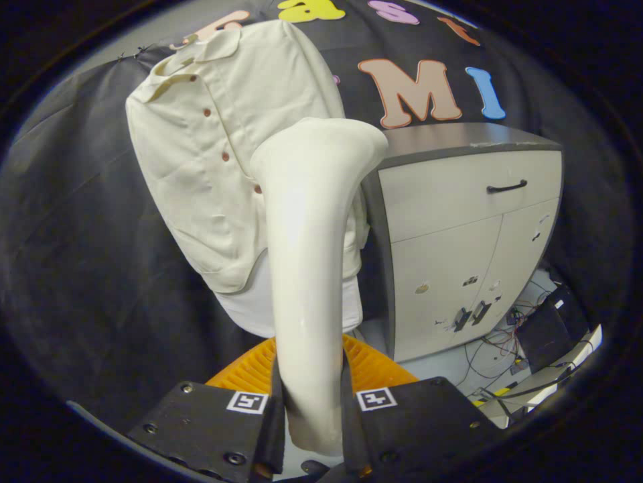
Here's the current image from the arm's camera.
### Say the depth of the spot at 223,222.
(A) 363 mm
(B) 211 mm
A

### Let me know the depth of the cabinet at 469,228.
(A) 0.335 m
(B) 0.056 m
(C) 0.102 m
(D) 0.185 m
A

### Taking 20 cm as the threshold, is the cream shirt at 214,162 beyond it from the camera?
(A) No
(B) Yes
B

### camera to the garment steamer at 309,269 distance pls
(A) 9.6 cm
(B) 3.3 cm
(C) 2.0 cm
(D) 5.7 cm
A

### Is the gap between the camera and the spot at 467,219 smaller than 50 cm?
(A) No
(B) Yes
B

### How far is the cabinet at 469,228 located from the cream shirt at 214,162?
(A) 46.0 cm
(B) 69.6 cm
A

